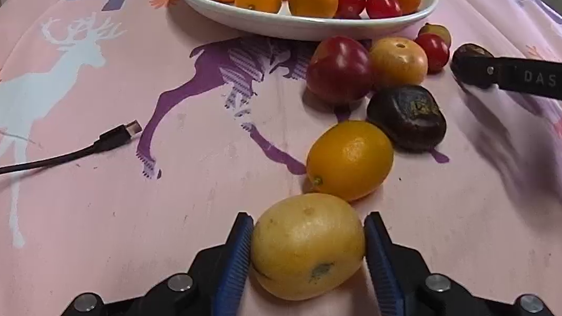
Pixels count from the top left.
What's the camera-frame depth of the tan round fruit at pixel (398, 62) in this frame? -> 0.196 m or so.
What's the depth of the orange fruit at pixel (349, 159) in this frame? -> 0.140 m or so.
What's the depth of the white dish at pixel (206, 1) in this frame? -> 0.204 m or so.
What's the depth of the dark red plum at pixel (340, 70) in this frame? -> 0.178 m or so.
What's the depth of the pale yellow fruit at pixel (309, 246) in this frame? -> 0.099 m or so.
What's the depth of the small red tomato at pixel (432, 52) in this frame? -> 0.223 m or so.
